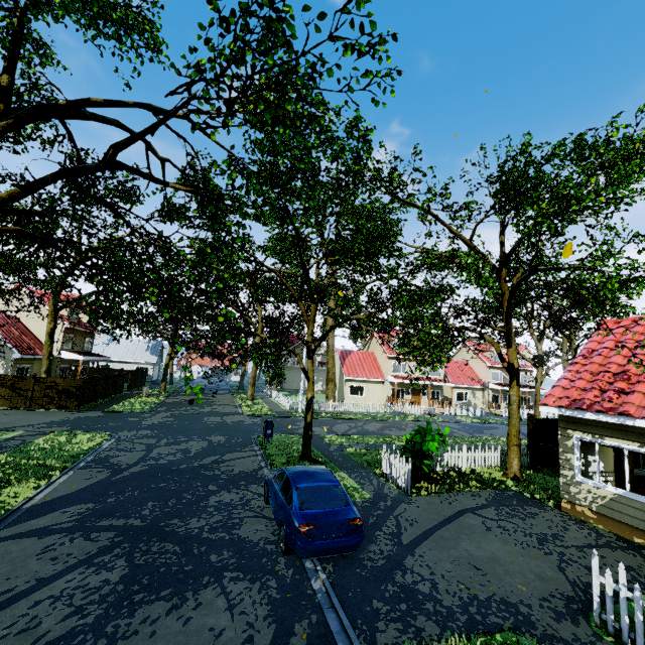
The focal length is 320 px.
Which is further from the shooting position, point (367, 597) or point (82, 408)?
point (82, 408)

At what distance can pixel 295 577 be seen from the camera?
650 centimetres

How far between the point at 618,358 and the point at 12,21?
62.7ft

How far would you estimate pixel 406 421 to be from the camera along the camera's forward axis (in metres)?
29.8

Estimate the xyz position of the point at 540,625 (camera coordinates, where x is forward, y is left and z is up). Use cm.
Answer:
(552, -374, -519)

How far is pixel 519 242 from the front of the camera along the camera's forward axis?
1411 cm

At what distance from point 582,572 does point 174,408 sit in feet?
88.5

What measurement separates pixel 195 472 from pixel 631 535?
44.7ft

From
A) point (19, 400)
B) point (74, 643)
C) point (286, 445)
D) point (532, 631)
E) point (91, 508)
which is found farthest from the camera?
point (19, 400)

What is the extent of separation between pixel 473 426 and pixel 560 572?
80.7 feet

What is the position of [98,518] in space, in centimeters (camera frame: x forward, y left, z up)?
(821, 571, -499)

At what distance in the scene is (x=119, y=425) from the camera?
1897cm

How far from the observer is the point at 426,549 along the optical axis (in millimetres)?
7680

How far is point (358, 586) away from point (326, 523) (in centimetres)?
122

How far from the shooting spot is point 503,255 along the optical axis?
14266 millimetres

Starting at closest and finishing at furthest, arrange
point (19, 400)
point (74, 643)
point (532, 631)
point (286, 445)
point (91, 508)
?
1. point (74, 643)
2. point (532, 631)
3. point (91, 508)
4. point (286, 445)
5. point (19, 400)

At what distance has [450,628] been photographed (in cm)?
536

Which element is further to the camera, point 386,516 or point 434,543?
point 386,516

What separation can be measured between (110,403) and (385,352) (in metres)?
28.6

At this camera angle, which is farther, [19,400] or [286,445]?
[19,400]

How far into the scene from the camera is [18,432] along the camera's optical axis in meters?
15.7

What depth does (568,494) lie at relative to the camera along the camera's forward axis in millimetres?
10391

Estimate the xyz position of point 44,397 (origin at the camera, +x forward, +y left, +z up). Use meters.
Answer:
(22.55, 19.41, -5.25)
